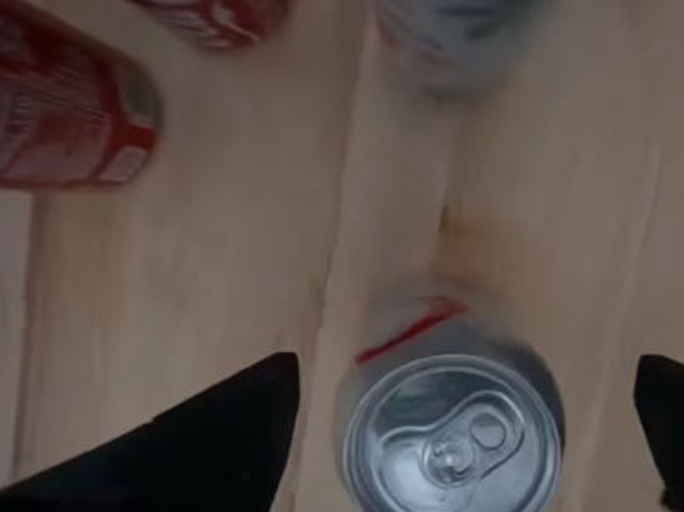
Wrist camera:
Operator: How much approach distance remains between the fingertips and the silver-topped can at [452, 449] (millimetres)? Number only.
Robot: 18
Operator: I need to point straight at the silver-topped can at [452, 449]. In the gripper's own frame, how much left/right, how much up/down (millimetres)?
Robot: 2 to the left / 29 down
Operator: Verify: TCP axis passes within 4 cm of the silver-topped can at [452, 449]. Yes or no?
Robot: yes
